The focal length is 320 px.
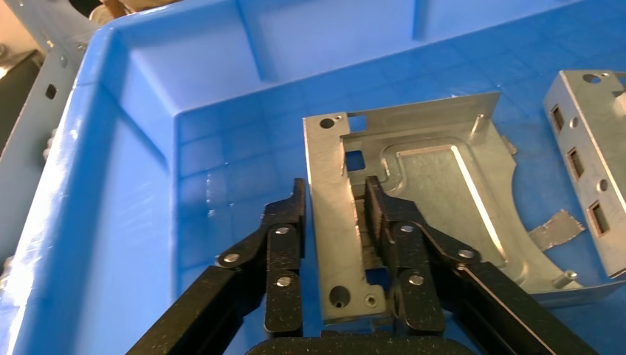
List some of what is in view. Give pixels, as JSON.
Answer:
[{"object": "bin wall", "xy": [132, 184]}]

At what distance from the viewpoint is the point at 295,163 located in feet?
0.825

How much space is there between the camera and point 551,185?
7.71 inches
